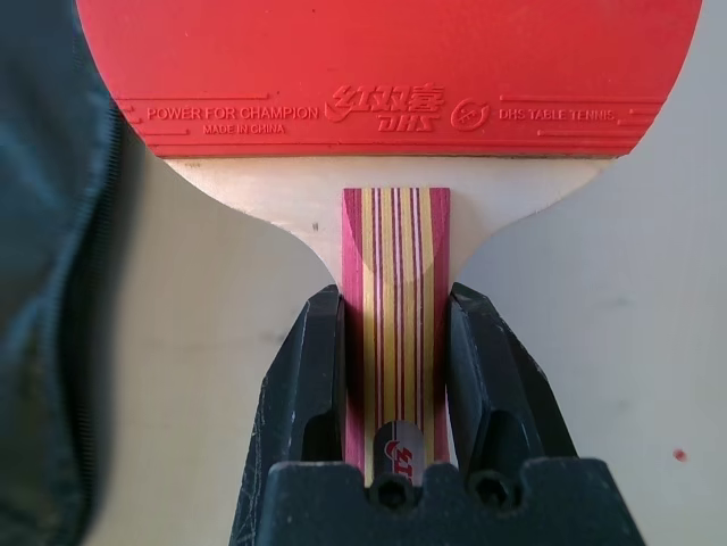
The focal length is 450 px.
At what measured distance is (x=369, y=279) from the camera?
104mm

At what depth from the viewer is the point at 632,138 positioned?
0.102 meters

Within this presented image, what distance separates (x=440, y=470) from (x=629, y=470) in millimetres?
159

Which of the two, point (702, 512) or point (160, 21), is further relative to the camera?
point (702, 512)

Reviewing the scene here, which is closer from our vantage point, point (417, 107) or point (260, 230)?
point (417, 107)

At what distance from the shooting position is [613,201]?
201 millimetres

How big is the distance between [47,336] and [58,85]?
0.352 ft

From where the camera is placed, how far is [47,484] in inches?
6.22

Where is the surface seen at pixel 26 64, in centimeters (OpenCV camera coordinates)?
(-14.3, -9.0, 19.2)

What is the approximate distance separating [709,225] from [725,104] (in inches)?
2.53

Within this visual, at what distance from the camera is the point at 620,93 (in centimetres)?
9.8

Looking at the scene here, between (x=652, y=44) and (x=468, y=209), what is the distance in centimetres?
5.1

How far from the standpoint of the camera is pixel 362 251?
0.341ft

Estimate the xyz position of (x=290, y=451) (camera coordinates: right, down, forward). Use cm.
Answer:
(-1.0, 2.7, 6.7)

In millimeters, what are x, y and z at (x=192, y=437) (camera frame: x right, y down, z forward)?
(-63, 63, 171)

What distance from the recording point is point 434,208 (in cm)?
10.4

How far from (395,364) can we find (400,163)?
4.7 cm

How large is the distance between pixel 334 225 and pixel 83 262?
0.124 metres

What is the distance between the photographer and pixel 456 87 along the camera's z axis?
0.098 meters

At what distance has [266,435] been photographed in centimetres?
7.3

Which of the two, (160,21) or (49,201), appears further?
(49,201)
